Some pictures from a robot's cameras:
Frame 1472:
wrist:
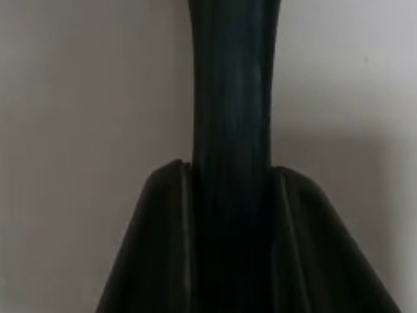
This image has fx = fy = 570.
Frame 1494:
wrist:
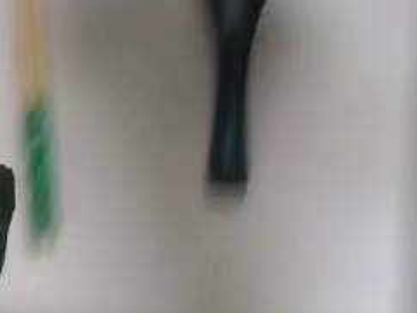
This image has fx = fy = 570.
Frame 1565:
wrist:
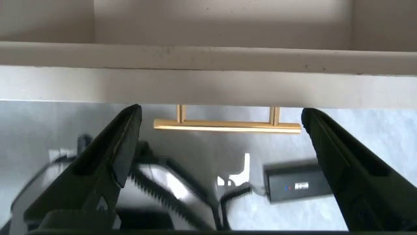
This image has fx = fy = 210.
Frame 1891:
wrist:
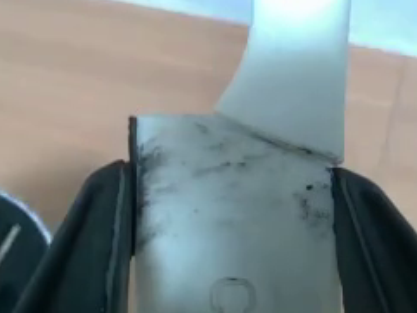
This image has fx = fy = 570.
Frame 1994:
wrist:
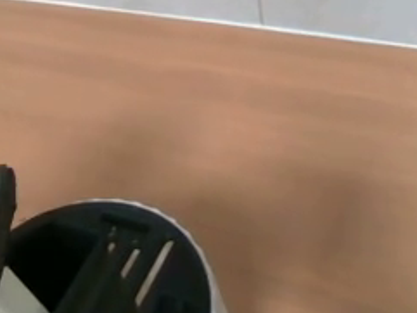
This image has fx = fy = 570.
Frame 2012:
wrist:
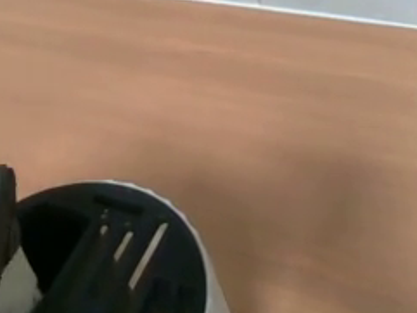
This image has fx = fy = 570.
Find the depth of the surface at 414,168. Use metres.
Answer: 0.559 m
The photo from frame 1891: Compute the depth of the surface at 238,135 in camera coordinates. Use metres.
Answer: 0.133 m
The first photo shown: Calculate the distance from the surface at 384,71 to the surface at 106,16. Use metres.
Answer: 0.072 m
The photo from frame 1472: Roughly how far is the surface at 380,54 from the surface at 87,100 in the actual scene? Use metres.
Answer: 0.075 m
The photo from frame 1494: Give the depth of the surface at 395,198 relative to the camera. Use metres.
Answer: 0.311 m
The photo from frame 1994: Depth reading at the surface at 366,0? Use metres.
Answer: 0.649 m
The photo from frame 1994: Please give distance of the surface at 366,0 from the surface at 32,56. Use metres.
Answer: 0.476 m
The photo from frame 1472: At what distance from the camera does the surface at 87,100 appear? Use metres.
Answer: 0.148 m
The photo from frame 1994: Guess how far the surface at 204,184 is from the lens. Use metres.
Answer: 0.621 m
